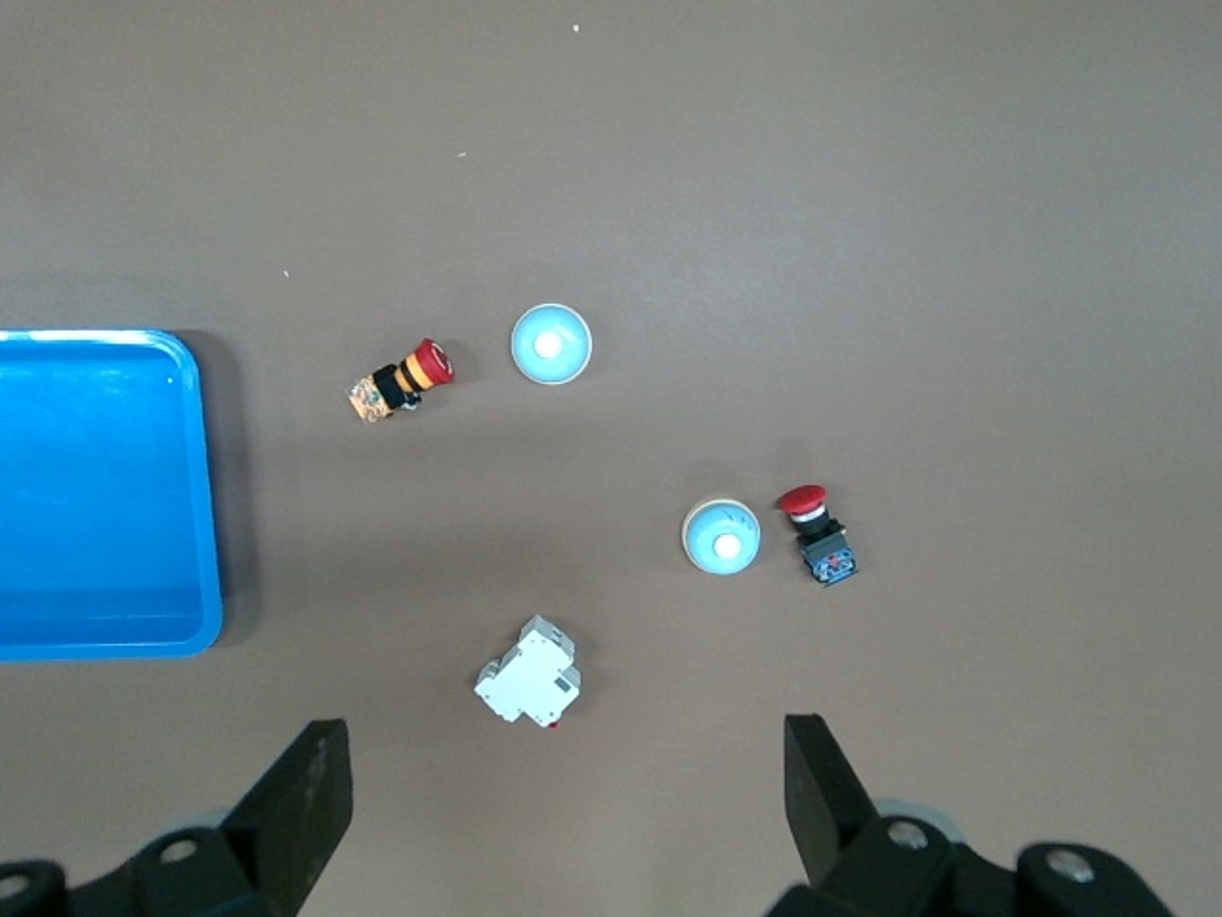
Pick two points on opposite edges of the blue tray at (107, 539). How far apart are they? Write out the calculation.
Physical size ≈ 26.0 cm
Edge pixels: (110, 331), (110, 658)
Apparent size = 658 - 331 = 327 px
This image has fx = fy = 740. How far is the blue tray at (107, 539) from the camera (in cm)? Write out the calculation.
Depth = focal length · physical size / apparent size = 740 · 26.0 / 327 = 58.8 cm
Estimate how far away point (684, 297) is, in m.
0.59
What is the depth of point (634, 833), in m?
0.66
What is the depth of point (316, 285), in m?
0.58
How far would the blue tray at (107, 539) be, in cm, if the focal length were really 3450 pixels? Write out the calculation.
Depth = focal length · physical size / apparent size = 3450 · 26.0 / 327 = 274.3 cm
